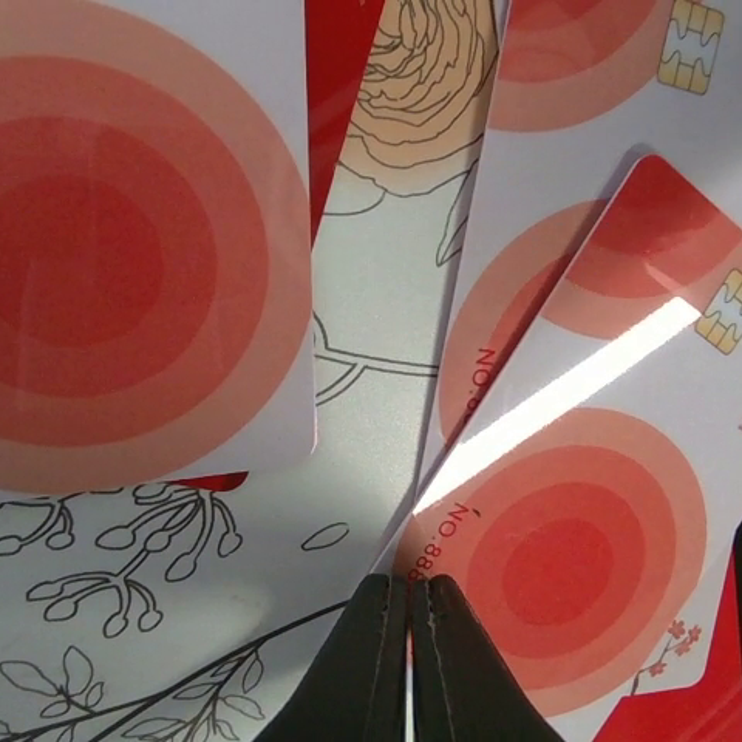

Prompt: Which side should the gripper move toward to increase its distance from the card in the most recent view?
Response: Right.

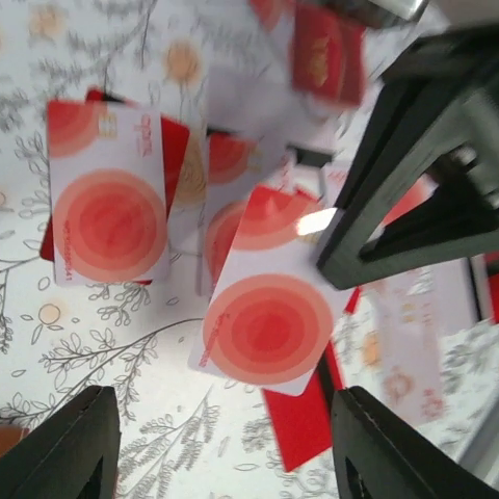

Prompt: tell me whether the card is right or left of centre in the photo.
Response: Left.

